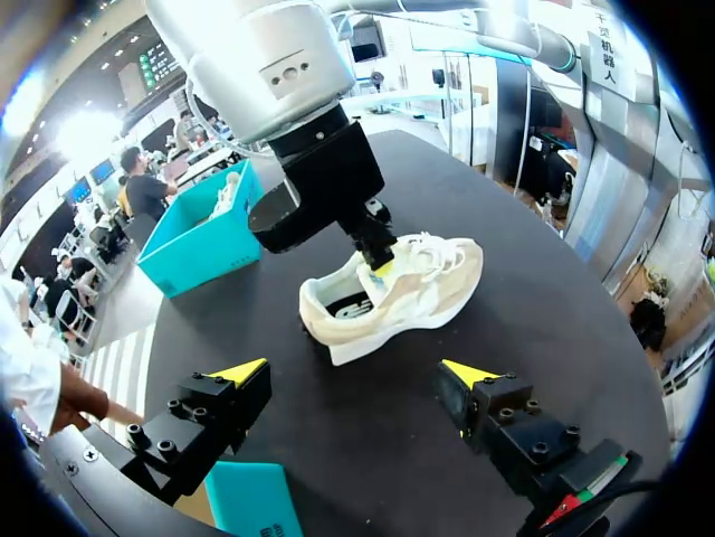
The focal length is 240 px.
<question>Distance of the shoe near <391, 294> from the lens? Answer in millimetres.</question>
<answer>about 258 millimetres</answer>
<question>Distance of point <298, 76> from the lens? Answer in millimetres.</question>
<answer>about 92 millimetres</answer>
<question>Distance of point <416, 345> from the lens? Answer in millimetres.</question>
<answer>about 311 millimetres</answer>
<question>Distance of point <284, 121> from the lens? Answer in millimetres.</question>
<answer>about 110 millimetres</answer>
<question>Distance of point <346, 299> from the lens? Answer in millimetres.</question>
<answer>about 326 millimetres</answer>
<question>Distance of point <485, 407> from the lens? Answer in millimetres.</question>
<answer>about 61 millimetres</answer>
